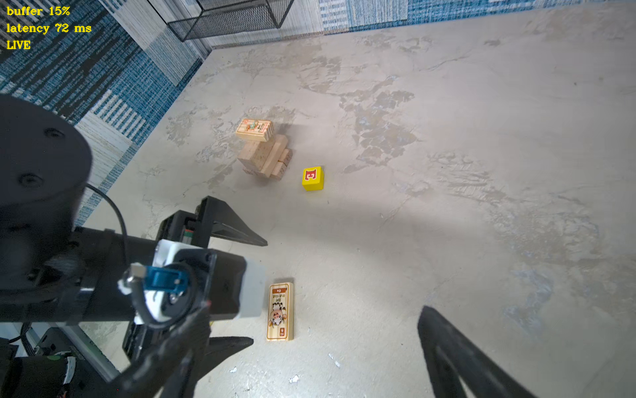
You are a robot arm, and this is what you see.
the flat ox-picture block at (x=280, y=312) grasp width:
3.2cm
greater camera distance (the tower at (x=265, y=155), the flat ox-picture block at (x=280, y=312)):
The tower
